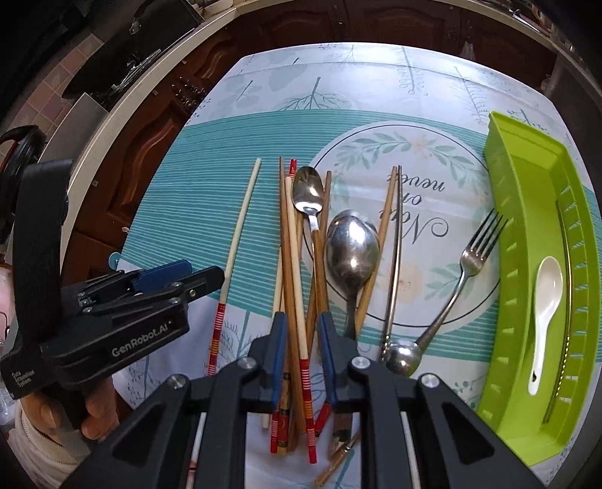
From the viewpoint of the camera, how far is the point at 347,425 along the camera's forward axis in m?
0.13

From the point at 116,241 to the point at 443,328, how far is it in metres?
0.53

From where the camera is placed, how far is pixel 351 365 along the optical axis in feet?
0.26

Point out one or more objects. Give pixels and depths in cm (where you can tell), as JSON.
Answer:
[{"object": "large spoon", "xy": [352, 245], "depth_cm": 16.2}, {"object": "small spoon", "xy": [309, 192], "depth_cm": 18.4}, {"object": "white spoon", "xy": [546, 297]}, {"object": "fork", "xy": [467, 263], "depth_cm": 14.5}, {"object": "green tray", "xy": [527, 181]}]

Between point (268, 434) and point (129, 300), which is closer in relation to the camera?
point (129, 300)

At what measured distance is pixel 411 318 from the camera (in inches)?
5.84

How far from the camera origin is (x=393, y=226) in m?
0.17

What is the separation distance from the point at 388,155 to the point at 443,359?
0.592 ft

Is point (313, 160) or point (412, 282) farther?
point (313, 160)

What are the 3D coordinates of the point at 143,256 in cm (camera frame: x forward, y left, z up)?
(23.9, 19.8, 0.4)

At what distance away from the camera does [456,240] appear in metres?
0.15

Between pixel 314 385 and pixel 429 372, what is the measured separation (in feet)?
0.28

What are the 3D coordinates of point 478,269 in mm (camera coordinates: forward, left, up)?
(141, -137, -8)

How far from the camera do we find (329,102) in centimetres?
22.8

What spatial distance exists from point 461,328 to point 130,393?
360mm

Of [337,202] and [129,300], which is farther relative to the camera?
[337,202]

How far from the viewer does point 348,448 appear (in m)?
0.13

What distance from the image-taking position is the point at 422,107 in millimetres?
195
